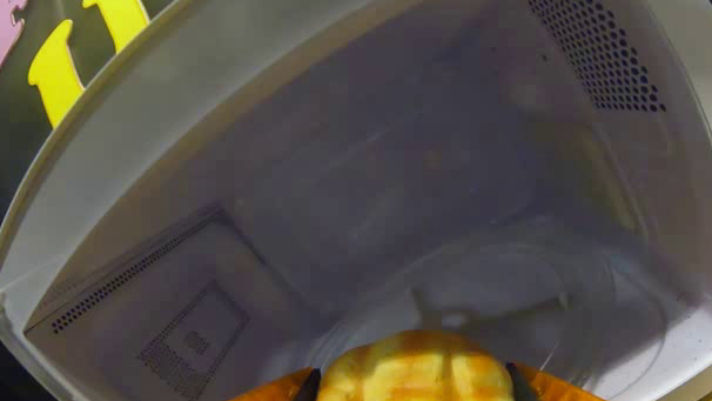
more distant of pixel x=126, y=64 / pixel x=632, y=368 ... Pixel x=632, y=368
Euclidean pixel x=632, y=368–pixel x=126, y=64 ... 20.5 cm
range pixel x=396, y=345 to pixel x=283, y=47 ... 10.8 cm
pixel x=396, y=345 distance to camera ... 12.2 cm
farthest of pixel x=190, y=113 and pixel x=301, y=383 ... Pixel x=301, y=383
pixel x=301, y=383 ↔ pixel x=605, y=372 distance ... 12.0 cm
